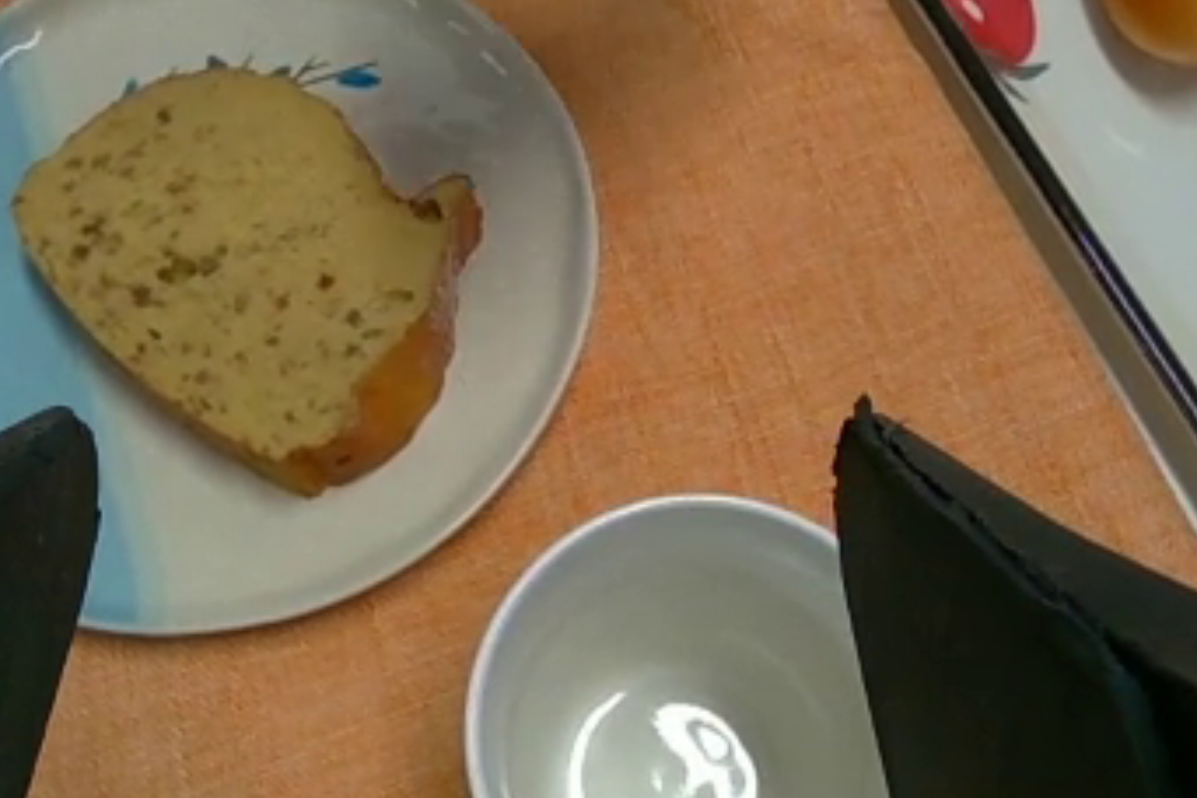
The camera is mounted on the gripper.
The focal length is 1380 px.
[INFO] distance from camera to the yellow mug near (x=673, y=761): 31 cm.
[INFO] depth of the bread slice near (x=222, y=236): 35 cm.
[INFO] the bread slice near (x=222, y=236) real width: 12 cm.
